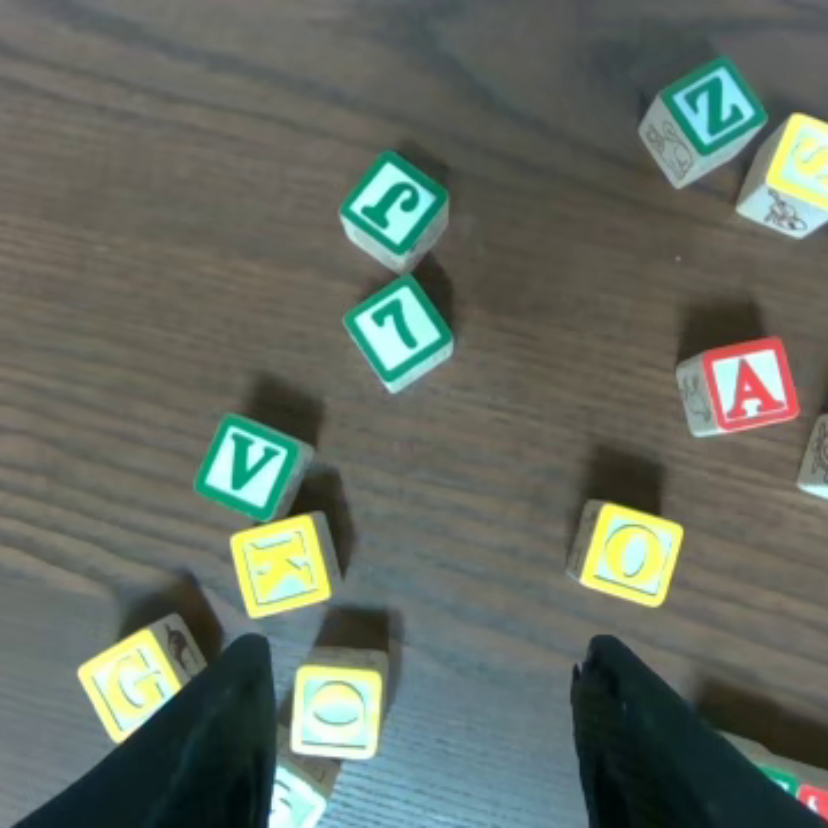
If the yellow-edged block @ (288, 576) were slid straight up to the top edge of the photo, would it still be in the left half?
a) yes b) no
a
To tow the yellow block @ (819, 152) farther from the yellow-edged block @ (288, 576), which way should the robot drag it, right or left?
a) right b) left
a
